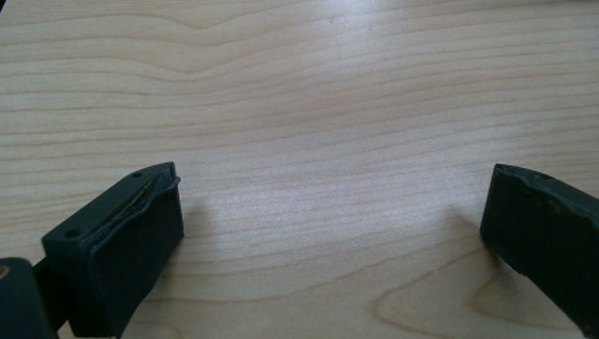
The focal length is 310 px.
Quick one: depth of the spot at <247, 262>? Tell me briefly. It's about 9.5 cm away.
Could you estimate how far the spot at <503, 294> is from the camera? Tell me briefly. It's about 9.0 cm away.
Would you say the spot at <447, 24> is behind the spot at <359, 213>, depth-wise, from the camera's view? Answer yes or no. Yes
